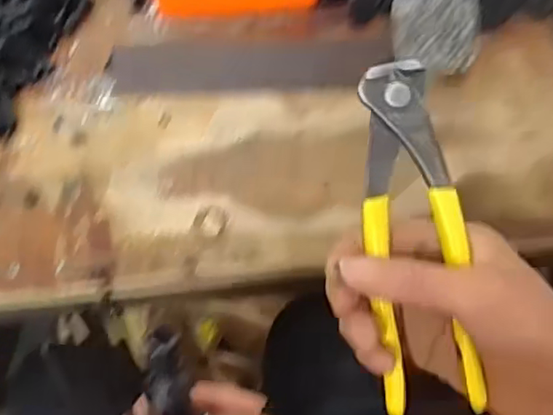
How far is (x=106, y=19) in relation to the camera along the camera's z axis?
0.507m

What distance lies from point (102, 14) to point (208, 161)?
175 millimetres

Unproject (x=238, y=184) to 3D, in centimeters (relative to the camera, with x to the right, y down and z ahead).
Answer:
(-3.2, -1.6, 44.5)

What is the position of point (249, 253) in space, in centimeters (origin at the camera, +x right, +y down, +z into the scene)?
(-2.2, 3.3, 40.9)

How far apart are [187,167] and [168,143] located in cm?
2.7

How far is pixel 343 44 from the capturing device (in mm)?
532

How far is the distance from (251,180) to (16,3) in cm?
25.2

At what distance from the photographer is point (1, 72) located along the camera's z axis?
455 millimetres

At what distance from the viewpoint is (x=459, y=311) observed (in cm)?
26.6

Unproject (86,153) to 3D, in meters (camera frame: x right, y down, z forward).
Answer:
(-0.152, -0.043, 0.447)

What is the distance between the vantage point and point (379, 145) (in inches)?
11.39

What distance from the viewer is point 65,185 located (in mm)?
429

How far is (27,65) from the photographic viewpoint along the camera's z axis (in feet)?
1.531

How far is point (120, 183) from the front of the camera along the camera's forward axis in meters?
0.435

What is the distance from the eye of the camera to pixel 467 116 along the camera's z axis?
0.493 m

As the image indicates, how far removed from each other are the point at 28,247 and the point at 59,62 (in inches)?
6.84

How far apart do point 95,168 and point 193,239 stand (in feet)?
0.328
